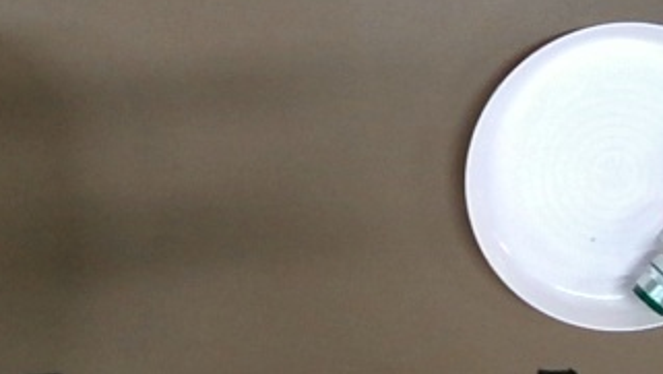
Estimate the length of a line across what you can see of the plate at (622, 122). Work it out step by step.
True size: about 18.4 cm
Opposite edges: (624, 23), (624, 329)
Size in the image = 329 - 23 = 306 px
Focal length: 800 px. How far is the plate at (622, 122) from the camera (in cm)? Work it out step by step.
Depth = focal length * true size / size in the image = 800 * 18.4 / 306 = 48.1 cm
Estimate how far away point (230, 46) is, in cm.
48.4
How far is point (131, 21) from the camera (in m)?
0.484
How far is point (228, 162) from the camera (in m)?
0.492
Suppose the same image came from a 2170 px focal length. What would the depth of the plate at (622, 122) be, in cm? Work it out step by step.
Depth = focal length * true size / size in the image = 2170 * 18.4 / 306 = 130.5 cm
